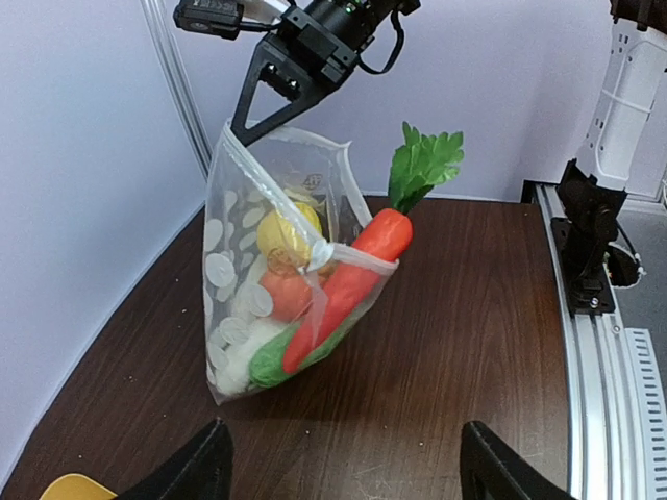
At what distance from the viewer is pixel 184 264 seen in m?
0.604

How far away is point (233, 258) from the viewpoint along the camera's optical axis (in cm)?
27.4

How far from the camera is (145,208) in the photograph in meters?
0.631

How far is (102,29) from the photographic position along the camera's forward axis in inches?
17.98

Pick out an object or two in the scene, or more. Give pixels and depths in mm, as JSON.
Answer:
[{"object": "bag", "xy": [250, 260], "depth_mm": 271}]

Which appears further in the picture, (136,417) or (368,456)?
(136,417)

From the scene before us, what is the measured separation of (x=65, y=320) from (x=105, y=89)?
424mm

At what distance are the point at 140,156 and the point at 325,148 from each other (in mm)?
509

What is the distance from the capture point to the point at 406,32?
491 millimetres

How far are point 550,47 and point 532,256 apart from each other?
348 mm

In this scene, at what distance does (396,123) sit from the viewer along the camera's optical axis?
0.609 m

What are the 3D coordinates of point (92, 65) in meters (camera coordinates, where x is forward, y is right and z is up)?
(0.459, -0.457, 0.358)

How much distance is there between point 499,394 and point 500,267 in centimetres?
20.2

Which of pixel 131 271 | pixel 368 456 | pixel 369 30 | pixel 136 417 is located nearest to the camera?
pixel 369 30

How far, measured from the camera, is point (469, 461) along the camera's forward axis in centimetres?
8.3

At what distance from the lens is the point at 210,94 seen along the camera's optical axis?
66.9 cm

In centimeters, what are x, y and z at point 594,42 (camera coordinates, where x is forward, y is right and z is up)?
(39.1, 41.1, 35.6)

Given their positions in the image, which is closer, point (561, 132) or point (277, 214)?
point (277, 214)
